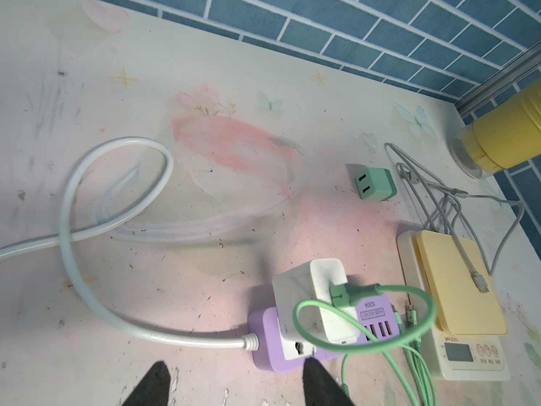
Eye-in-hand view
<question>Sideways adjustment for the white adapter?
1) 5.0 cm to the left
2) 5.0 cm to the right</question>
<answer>2</answer>
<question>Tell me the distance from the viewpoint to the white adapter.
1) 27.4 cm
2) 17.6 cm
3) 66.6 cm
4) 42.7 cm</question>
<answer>2</answer>
